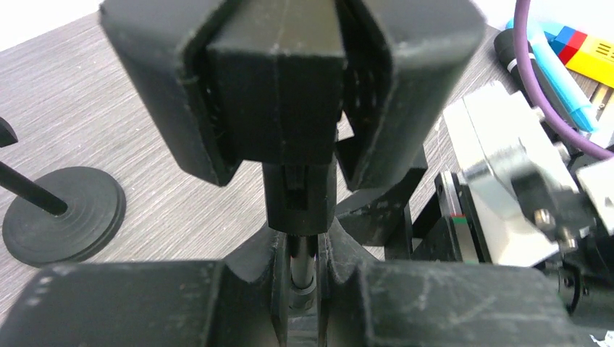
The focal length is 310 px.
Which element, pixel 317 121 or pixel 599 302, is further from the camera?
pixel 599 302

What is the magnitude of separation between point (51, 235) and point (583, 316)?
42.6 centimetres

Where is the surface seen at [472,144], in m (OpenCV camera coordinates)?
(0.070, -0.013, 0.132)

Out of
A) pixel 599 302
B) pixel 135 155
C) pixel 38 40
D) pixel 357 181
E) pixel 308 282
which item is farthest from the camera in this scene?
pixel 38 40

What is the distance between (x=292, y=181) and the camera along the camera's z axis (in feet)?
0.265

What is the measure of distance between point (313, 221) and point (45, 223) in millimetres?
348

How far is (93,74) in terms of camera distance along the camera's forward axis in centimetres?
44.6

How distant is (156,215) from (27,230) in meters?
0.118

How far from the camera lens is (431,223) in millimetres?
201

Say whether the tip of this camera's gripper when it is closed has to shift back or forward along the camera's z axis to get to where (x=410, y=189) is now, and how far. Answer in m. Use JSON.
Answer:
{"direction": "forward", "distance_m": 0.037}

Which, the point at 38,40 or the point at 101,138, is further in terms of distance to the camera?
the point at 38,40

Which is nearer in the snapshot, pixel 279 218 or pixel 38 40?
pixel 279 218

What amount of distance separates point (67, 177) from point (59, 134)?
8.6 cm

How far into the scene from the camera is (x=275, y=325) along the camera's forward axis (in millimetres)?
80

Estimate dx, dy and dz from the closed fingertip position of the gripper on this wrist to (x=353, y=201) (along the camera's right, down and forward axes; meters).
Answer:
(0.034, -0.001, 0.056)

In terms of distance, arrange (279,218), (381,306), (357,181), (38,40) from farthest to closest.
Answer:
1. (38,40)
2. (279,218)
3. (357,181)
4. (381,306)

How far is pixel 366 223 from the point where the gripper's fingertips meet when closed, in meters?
0.079

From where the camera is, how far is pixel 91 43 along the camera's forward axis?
48.0 cm

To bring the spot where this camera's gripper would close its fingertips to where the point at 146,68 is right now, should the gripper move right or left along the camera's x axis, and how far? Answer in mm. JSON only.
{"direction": "left", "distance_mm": 19}

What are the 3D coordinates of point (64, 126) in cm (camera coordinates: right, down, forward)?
(-31.1, -6.1, 39.8)

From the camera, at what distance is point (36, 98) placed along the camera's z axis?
41.8cm

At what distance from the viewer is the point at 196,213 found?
352 millimetres

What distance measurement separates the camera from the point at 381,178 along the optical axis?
62mm

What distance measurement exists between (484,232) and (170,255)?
29.5cm

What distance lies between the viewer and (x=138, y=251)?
32.6cm

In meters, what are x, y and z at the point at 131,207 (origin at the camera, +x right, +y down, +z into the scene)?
(-0.197, 0.038, 0.350)

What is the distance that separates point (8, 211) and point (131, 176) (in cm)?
11.7
